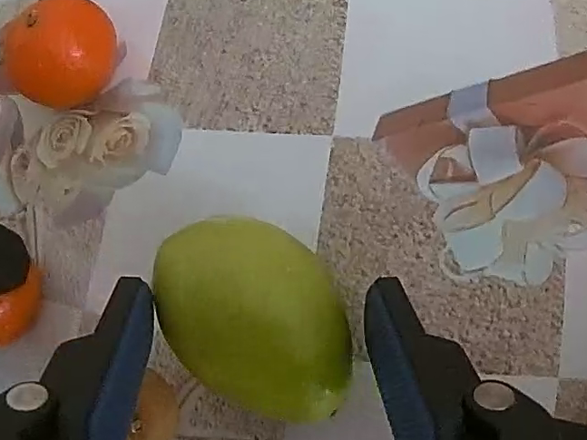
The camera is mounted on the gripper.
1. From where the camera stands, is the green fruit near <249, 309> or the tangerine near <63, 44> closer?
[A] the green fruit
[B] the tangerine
[A]
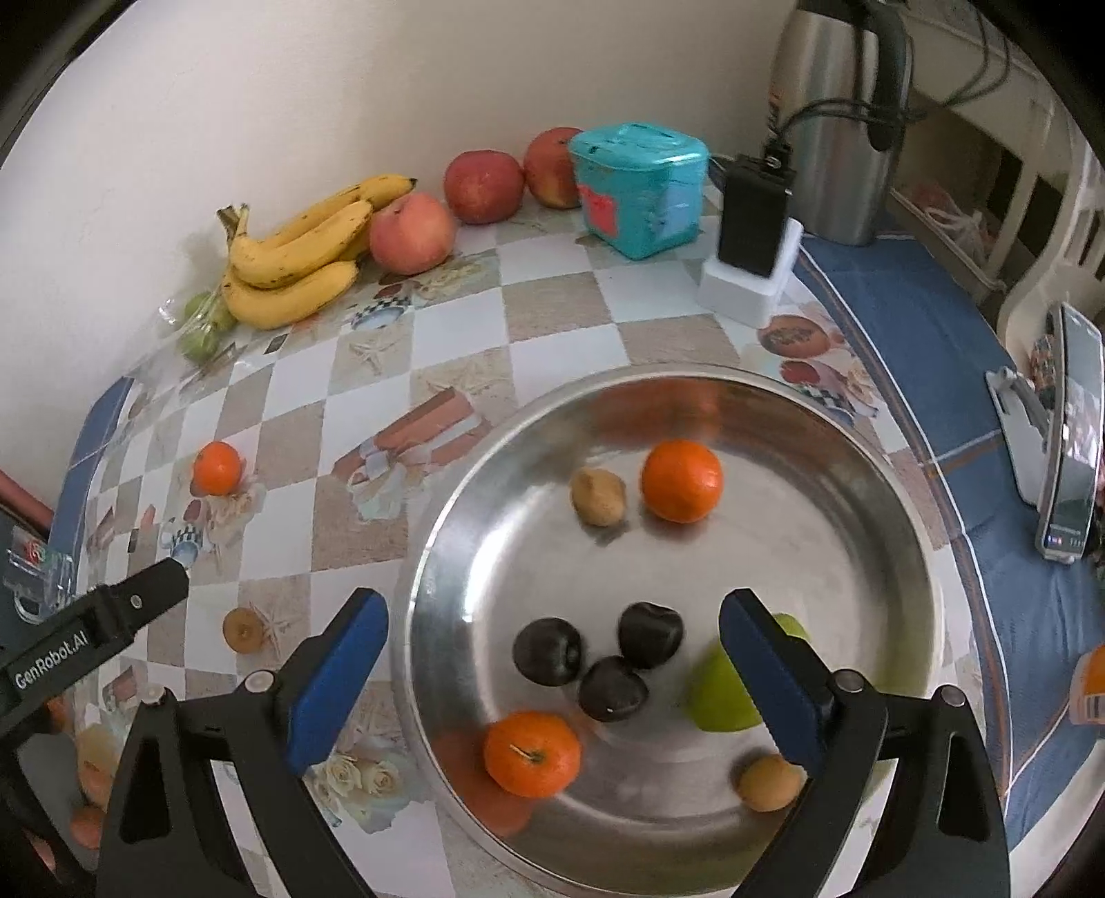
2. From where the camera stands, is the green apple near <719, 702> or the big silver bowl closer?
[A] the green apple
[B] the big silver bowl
[A]
